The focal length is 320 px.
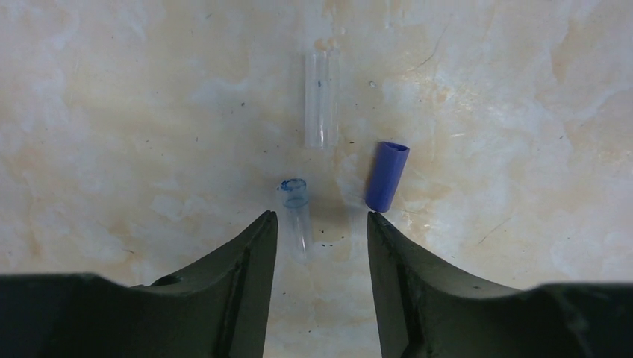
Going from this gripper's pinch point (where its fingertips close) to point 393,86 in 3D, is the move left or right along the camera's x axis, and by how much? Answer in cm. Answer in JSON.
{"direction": "right", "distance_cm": 3.0}

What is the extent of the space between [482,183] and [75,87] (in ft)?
0.632

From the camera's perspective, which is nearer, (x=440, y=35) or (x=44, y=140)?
(x=440, y=35)

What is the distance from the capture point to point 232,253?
9.3cm

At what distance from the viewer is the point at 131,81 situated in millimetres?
144

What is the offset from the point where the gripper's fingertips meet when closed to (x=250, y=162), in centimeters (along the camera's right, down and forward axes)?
(-3.4, -2.7, 0.4)

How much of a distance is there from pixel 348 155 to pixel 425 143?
0.035 m

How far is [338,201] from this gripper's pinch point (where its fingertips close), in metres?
0.014

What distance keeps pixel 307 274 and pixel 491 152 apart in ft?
0.358

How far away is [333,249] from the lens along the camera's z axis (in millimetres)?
167

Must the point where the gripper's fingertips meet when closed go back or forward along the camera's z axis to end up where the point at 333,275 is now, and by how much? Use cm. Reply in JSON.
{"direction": "forward", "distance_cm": 2.5}

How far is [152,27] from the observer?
0.134m

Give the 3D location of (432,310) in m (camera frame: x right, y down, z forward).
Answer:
(0.021, 0.025, 0.061)

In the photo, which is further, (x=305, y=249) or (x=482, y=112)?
(x=305, y=249)

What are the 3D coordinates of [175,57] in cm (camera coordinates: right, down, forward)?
(-6.3, -5.2, 13.8)

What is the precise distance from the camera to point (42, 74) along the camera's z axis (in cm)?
14.6

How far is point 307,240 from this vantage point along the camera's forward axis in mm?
167

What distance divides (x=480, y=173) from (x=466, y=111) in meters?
0.030

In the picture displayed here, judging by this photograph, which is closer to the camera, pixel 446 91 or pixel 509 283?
pixel 446 91

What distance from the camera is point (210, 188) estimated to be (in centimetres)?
16.1

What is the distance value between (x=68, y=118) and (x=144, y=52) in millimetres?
54

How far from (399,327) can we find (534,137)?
0.104 m

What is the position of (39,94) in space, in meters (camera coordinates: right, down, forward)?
(-0.133, -0.040, 0.150)

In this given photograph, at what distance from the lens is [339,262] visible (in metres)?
0.170

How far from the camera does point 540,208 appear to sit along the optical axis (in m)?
0.149
